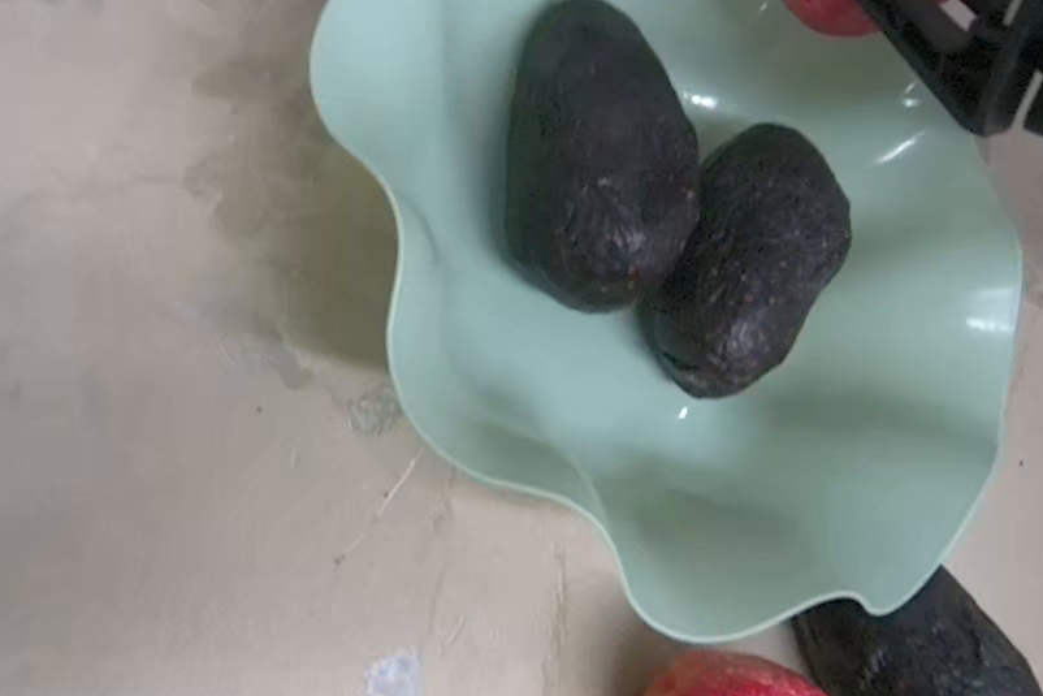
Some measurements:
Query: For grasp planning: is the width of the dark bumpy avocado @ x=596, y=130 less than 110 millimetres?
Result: Yes.
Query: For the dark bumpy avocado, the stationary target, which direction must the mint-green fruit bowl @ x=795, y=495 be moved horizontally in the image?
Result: Left.
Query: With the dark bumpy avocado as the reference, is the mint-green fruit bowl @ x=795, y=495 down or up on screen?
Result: Down.
